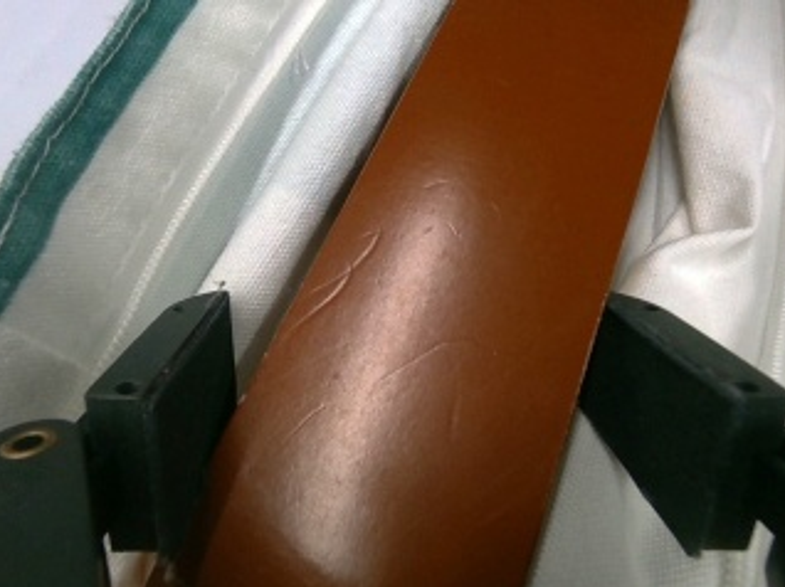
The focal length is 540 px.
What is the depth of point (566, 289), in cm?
8.0
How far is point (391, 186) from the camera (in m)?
0.091
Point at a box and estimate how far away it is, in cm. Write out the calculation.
Pixel: (423, 307)
Opposite edges: (316, 261), (590, 337)
Size in pixels = √((590 − 316)² + (337 − 261)²) = 284 px
Real size ≈ 4.6 cm
Distance from the camera = focal length × real size / size in pixels = 540 × 4.6 / 284 = 8.7 cm
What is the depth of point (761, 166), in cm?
12.8
